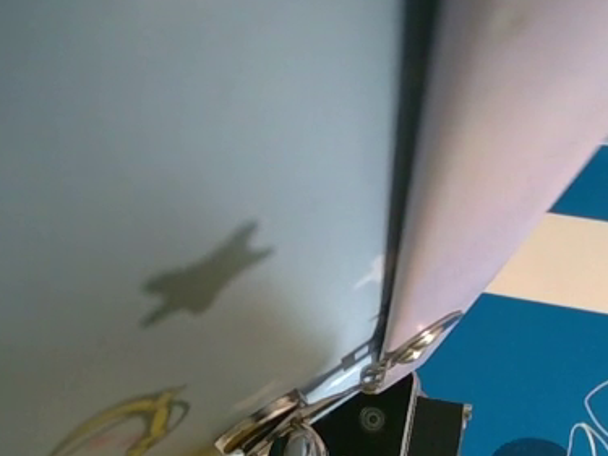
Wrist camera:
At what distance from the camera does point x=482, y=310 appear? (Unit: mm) 735 millimeters
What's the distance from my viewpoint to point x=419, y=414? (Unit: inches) 9 inches
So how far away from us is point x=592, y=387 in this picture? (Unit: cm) 69 centimeters
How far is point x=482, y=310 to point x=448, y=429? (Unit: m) 0.54 meters
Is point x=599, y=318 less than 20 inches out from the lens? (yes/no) No
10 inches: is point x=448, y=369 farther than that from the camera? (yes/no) Yes
